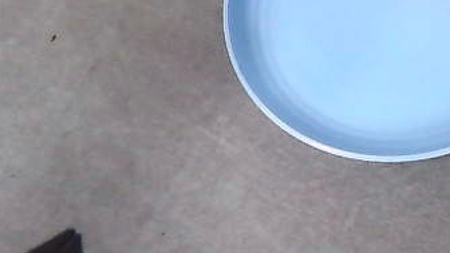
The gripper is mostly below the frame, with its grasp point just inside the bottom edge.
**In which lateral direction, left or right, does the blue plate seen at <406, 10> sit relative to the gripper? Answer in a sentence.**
The lateral correction needed for the blue plate seen at <406, 10> is to the right.

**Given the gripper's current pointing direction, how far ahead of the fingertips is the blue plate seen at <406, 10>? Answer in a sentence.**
The remaining forward travel before the fingers are even with the blue plate seen at <406, 10> is 0.246 metres.

